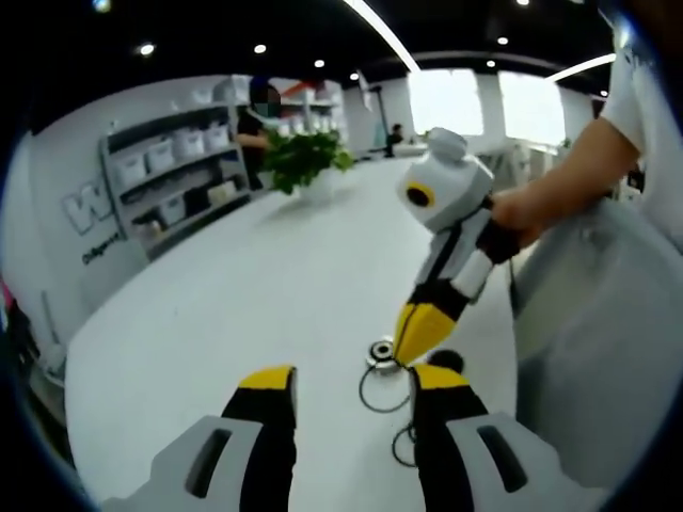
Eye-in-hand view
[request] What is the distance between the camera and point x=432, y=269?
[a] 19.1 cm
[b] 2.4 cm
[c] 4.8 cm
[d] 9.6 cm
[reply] [a] 19.1 cm
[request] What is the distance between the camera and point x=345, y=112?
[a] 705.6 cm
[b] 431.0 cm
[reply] [b] 431.0 cm
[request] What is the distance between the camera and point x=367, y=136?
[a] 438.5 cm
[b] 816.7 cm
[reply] [a] 438.5 cm
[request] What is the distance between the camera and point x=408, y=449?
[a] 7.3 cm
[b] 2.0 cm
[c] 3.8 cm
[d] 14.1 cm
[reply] [d] 14.1 cm
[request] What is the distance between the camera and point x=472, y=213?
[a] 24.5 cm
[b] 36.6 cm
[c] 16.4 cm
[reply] [c] 16.4 cm
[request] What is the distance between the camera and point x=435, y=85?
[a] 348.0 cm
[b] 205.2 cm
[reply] [a] 348.0 cm
